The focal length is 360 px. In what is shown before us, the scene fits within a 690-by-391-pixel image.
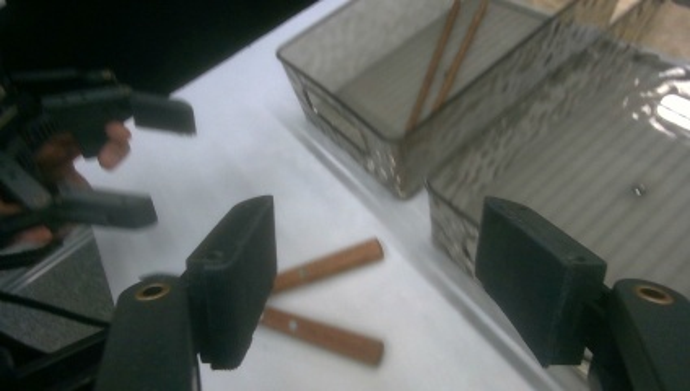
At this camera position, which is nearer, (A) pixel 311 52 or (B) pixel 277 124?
(A) pixel 311 52

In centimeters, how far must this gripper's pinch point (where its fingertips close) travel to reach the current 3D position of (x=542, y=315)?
5.4

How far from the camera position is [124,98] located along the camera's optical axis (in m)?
0.23

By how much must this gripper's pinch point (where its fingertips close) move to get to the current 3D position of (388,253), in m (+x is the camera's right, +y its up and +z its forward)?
(0.024, -0.037, 0.154)

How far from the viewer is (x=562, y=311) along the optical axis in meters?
0.07

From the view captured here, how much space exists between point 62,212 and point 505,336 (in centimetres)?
25.6

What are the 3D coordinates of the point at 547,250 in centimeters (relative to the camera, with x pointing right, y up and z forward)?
(4.1, -1.1, 7.1)

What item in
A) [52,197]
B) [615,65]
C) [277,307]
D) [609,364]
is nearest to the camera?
[609,364]

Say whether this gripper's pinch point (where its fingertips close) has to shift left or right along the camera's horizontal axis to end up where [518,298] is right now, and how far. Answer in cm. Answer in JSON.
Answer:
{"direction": "right", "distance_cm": 3.1}

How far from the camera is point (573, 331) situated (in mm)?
70

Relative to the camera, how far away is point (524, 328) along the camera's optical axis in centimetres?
7.9

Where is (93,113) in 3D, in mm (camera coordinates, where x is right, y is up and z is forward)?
(-157, 51, 219)

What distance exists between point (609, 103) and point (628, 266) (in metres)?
0.14

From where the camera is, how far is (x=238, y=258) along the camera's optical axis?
69 mm

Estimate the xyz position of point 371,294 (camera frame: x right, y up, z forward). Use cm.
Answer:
(2.0, -7.0, 25.3)

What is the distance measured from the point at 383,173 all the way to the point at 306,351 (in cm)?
14.0

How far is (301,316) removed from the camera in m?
0.24

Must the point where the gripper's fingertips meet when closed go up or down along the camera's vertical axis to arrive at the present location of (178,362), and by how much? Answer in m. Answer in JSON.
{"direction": "down", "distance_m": 0.017}

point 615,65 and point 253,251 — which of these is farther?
point 615,65

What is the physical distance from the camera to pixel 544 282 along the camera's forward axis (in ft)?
0.24

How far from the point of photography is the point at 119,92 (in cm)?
22.6

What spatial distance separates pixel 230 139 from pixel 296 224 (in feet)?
0.44

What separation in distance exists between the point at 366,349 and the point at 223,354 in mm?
173

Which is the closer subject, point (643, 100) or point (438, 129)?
point (438, 129)

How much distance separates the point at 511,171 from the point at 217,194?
0.26m

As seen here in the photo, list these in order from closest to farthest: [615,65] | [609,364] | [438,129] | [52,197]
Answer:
[609,364]
[52,197]
[438,129]
[615,65]

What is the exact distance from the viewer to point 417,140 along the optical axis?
9.14 inches
